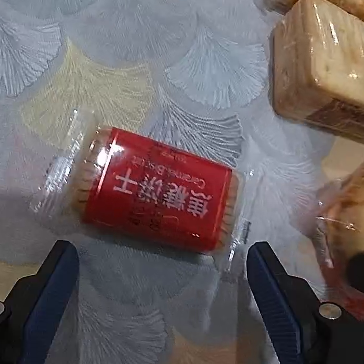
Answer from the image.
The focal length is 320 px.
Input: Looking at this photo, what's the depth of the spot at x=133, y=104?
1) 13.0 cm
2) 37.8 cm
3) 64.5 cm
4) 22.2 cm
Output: 1
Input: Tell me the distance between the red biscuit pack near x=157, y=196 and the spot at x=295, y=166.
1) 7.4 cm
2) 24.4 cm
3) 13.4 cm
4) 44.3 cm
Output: 1
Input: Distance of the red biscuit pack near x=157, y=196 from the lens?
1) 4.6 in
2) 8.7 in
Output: 1
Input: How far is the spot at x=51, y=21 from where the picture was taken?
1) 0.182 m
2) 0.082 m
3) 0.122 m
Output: 3
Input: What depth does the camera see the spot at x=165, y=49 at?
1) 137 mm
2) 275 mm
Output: 1
